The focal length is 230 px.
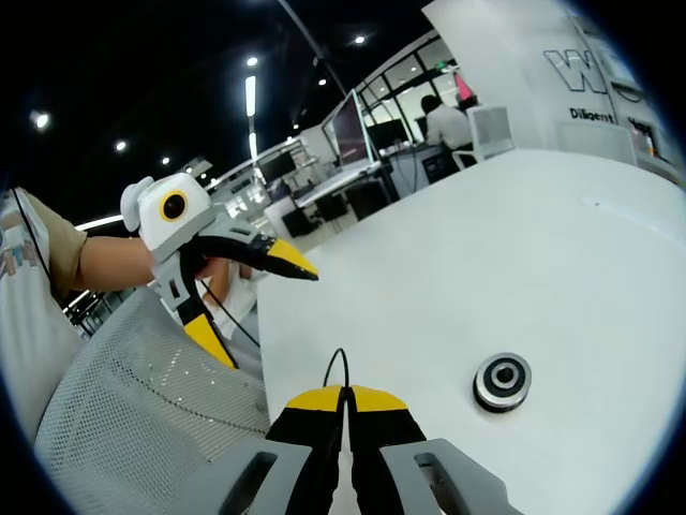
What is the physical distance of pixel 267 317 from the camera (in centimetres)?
35.1

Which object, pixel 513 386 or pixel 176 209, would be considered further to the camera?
pixel 176 209

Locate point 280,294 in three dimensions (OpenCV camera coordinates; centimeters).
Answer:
(-11.9, 3.8, 40.4)

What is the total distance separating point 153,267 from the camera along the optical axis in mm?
158

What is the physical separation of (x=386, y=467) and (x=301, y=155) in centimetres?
475.2

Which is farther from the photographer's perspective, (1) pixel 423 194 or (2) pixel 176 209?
(1) pixel 423 194

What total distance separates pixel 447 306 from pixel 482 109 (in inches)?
63.44

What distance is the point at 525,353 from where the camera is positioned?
0.422 feet

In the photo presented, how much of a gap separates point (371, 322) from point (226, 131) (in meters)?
3.98

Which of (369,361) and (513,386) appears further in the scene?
(369,361)

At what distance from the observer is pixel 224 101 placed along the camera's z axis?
79.88 inches

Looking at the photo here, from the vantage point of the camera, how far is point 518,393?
0.317ft

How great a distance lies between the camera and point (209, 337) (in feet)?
0.43

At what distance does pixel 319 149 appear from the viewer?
4222 mm

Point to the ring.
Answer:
(334,368)

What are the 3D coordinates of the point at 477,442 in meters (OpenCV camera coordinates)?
(0.085, 0.109, 0.097)

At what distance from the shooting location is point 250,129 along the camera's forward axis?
3029 millimetres

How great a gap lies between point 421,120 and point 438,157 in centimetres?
131.7
